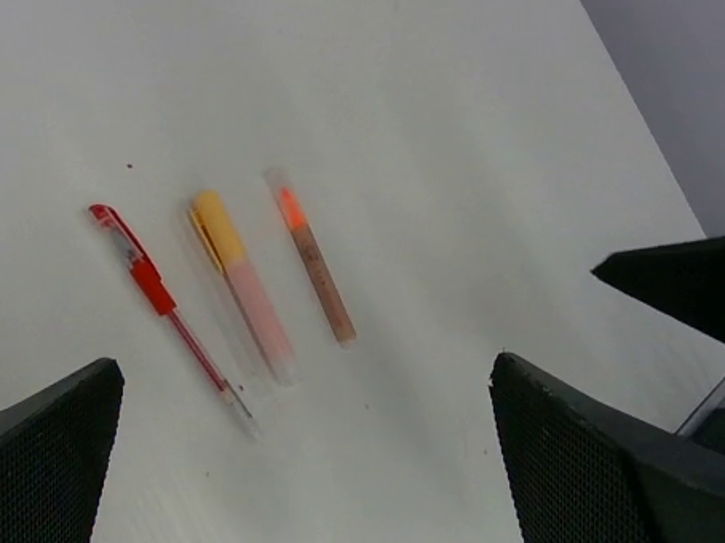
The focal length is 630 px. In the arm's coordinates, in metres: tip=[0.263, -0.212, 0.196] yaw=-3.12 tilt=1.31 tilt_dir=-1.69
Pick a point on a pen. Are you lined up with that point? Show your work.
Pen: pixel (213, 224)
Spot straight below the gripper: (122, 461)
Gap right in the image ≈ 0.031 m
Gap up in the image ≈ 0.125 m
Image right, in the arm's axes = (cos(yaw), sin(yaw)) = (cos(-3.12), sin(-3.12)) = (-1.000, -0.022)
Image up, in the arm's axes = (-sin(yaw), cos(yaw)) = (0.022, -1.000)
Move = gap right * image right + gap up * image up = 0.031 * (-1.000, -0.022) + 0.125 * (0.022, -1.000) = (-0.028, -0.126) m
Target = tip + move = (0.263, -0.212) + (-0.028, -0.126) = (0.235, -0.338) m
Distance to move = sqrt((-0.028)^2 + (-0.126)^2) = 0.129 m
Lined up (within 0.02 m)? 0.129 >= 0.02, so no
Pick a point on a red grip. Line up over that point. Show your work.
Red grip: pixel (146, 277)
Spot straight below the gripper: (122, 461)
Gap right in the image ≈ 0.000 m
Gap up in the image ≈ 0.092 m
Image right, in the arm's axes = (cos(yaw), sin(yaw)) = (cos(-3.12), sin(-3.12)) = (-1.000, -0.022)
Image up, in the arm's axes = (-sin(yaw), cos(yaw)) = (0.022, -1.000)
Move = gap right * image right + gap up * image up = 0.000 * (-1.000, -0.022) + 0.092 * (0.022, -1.000) = (0.002, -0.092) m
Target = tip + move = (0.263, -0.212) + (0.002, -0.092) = (0.265, -0.304) m
Distance to move = sqrt(0.002^2 + (-0.092)^2) = 0.092 m
Lined up before moving (within 0.02 m)? 0.092 >= 0.02, so no
